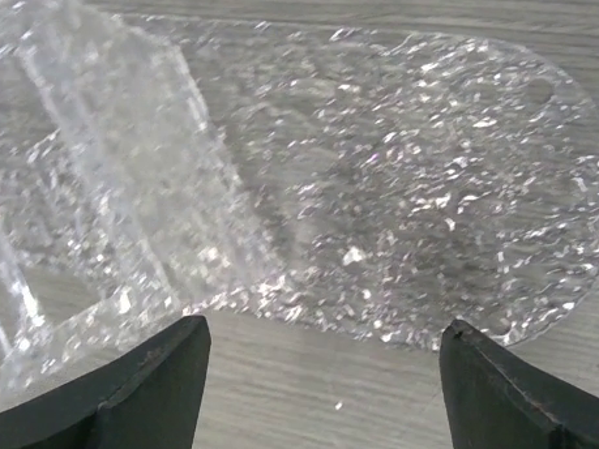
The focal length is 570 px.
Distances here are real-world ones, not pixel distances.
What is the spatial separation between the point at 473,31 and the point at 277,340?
142 millimetres

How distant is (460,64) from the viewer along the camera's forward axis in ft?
0.673

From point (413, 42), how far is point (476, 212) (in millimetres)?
67

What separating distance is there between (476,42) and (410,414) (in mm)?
144

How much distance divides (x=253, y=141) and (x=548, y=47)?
0.116m

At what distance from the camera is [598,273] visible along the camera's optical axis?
0.632 feet

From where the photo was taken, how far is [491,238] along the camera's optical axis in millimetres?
205

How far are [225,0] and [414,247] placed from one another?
4.93 inches

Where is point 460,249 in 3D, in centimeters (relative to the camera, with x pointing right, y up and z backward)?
(6.1, -1.0, -20.9)

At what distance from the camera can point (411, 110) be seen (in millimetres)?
212

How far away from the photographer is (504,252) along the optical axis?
204 mm

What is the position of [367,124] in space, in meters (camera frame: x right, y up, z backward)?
(0.026, 0.038, -0.218)

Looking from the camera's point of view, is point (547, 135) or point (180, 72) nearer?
point (547, 135)

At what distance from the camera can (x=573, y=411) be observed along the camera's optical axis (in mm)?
80

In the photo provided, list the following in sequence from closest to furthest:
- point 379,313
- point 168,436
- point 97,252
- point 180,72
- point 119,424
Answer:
point 119,424 → point 168,436 → point 379,313 → point 180,72 → point 97,252

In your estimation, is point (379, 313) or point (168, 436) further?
point (379, 313)

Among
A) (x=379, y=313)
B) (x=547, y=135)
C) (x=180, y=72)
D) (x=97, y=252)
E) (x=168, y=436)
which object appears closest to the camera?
(x=168, y=436)

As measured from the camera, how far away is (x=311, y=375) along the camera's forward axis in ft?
0.766

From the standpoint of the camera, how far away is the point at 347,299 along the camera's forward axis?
22.5 cm

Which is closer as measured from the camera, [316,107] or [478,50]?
[478,50]

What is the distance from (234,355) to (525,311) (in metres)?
0.122

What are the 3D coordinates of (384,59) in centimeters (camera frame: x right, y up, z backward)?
(3.2, 6.2, -21.5)

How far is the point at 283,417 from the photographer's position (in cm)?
23.9
